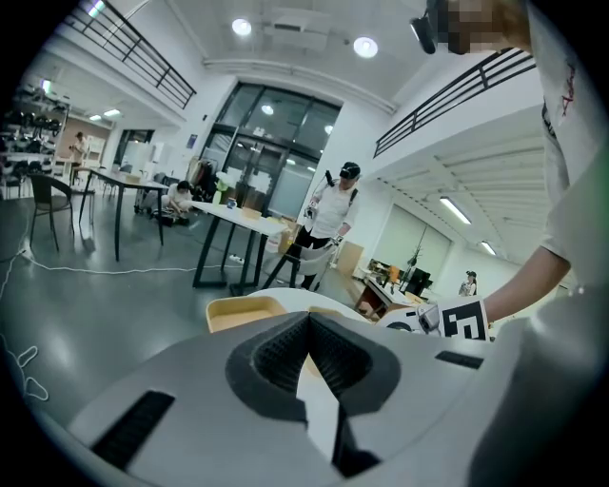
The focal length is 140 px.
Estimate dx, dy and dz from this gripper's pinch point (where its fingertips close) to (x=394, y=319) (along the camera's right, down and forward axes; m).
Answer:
(0.136, 0.077, 0.089)

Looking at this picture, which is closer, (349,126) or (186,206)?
(186,206)

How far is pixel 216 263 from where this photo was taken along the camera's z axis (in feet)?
5.289

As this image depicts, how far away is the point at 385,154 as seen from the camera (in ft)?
7.958

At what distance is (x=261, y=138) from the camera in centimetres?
337.4

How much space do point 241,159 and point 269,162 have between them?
2.735 ft

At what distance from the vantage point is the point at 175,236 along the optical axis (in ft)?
5.712

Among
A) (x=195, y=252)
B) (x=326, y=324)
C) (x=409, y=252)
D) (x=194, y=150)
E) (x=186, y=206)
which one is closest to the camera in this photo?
(x=326, y=324)

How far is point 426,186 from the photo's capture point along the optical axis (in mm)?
2620

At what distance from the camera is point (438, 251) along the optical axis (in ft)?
13.858

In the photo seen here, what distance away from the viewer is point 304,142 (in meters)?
3.571

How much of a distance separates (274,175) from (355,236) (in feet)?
9.110

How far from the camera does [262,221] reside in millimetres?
1256

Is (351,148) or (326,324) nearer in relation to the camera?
(326,324)

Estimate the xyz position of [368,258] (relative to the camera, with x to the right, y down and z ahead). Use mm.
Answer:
(1801, 514, 3998)

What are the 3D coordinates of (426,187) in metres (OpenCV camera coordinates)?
(2.788, -1.237, 2.668)

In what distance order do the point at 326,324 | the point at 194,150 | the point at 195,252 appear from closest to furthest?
the point at 326,324 < the point at 195,252 < the point at 194,150

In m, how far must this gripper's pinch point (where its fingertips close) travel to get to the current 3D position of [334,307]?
0.441

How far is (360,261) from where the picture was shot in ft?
13.088

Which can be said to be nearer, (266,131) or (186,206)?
(186,206)

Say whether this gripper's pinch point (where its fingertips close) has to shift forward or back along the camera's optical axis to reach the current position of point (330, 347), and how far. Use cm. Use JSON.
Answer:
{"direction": "back", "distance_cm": 3.0}

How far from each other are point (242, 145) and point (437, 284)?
8.359m

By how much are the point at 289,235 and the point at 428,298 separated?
5460mm

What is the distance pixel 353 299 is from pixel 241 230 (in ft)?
9.807

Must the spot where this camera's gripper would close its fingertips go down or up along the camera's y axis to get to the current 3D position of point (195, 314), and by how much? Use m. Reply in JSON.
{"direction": "down", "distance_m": 0.498}

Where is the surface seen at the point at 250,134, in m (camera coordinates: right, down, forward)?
(-1.571, -2.965, 3.314)

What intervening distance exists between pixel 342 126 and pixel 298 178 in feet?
6.323
